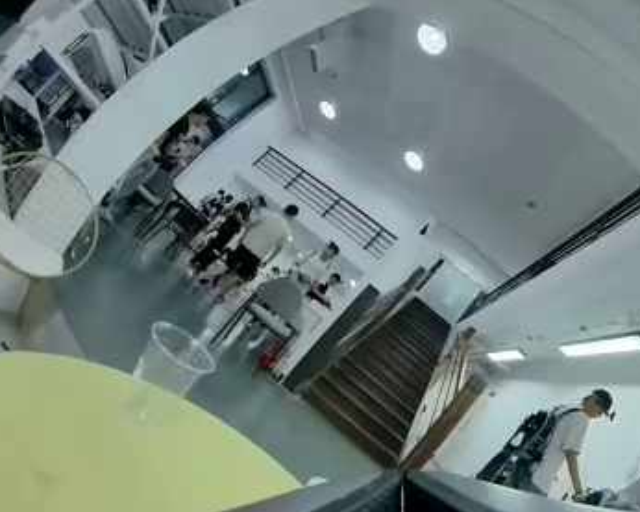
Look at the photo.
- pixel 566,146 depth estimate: 3.61 m
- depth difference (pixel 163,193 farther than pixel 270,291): 1.05 m
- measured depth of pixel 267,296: 2.21 m
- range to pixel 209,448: 0.37 m
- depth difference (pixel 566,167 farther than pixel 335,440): 1.80 m
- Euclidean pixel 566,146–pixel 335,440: 5.51 m
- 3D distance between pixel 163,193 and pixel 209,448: 3.47 m
